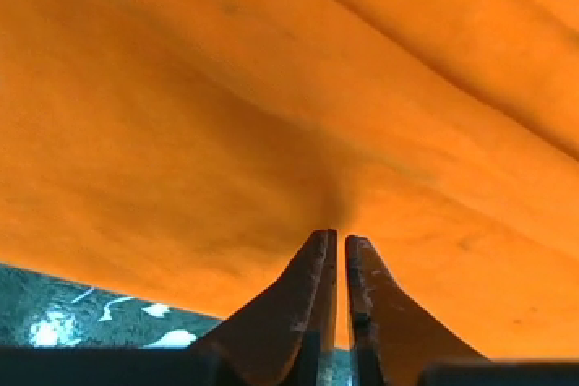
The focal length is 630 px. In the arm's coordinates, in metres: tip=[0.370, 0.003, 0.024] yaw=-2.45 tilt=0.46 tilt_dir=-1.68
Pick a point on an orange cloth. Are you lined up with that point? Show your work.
Orange cloth: pixel (516, 30)
Spot straight below the gripper: (334, 241)
Error right in the image ≈ 0.045 m
Error up in the image ≈ 0.048 m
Image right, in the arm's axes = (cos(yaw), sin(yaw)) = (cos(-2.45), sin(-2.45)) = (-0.770, -0.638)
Image up, in the arm's axes = (-sin(yaw), cos(yaw)) = (0.638, -0.770)
Move = error right × image right + error up × image up = 0.045 × (-0.770, -0.638) + 0.048 × (0.638, -0.770) = (-0.004, -0.066) m
New position = tip + move = (0.370, 0.003) + (-0.004, -0.066) = (0.366, -0.063) m
Length of the move = √((-0.004)² + (-0.066)²) = 0.066 m
Lined up (within 0.02 m)? 0.066 ≥ 0.02, so no
